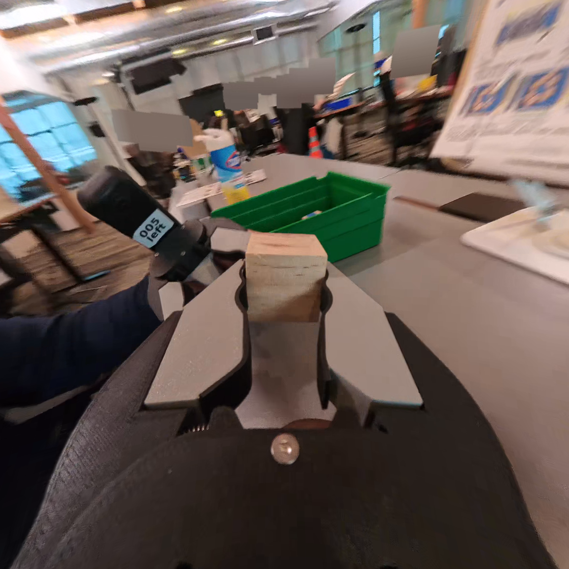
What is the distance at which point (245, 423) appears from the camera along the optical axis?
0.784ft

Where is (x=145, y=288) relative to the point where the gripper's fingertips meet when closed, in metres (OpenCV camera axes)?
(-0.201, 0.021, 0.193)

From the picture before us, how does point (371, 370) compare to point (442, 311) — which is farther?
point (442, 311)

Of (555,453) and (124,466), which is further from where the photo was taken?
(555,453)

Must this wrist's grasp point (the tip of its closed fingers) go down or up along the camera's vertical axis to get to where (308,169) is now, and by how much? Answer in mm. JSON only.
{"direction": "up", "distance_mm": 498}

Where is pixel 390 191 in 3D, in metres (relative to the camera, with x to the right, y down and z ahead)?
(0.278, -0.243, 0.627)

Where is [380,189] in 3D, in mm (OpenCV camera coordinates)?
(158, -156, 390)

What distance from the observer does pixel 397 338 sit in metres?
0.08

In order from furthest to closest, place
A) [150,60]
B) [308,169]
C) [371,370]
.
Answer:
1. [150,60]
2. [308,169]
3. [371,370]

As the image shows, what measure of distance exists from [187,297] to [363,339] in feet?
0.58

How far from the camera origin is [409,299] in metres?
0.32

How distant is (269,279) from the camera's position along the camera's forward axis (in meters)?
0.12

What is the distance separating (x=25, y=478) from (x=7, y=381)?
0.404 feet

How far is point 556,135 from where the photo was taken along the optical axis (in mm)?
233

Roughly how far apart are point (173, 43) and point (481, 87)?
272.32 inches

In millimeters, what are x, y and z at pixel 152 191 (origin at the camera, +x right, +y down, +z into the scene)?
(-1964, -1390, 3560)

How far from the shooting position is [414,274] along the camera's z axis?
35.4 cm

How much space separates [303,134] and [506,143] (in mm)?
2185

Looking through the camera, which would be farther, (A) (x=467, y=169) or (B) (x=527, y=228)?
(B) (x=527, y=228)

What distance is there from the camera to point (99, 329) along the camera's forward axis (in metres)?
0.35

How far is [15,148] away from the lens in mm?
3948

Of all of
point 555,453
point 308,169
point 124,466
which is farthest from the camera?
point 308,169

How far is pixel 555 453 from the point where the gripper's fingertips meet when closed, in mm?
236

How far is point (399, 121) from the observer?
244.8cm

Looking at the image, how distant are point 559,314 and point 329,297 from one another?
0.31 m

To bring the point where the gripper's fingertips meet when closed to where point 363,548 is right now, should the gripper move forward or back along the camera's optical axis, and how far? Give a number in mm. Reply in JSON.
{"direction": "back", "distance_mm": 115}

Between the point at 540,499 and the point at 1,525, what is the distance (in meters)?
0.46
